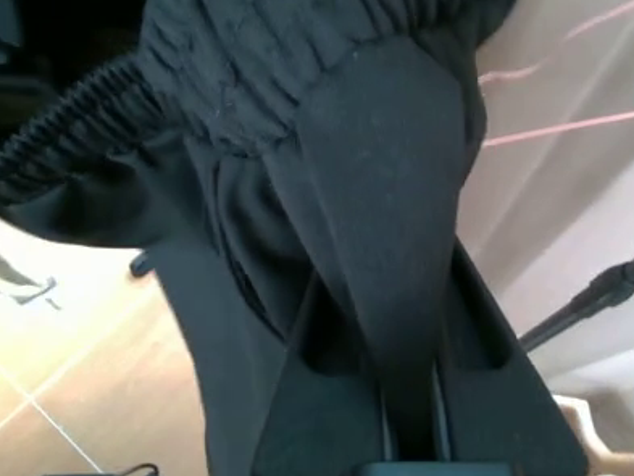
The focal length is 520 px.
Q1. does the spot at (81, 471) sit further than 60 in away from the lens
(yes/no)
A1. no

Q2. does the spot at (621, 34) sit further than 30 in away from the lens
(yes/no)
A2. no

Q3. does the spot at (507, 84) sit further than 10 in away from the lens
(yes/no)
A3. yes

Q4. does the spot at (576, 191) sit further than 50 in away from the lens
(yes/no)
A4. no

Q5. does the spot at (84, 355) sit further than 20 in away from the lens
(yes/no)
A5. yes

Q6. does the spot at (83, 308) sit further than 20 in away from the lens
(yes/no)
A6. yes

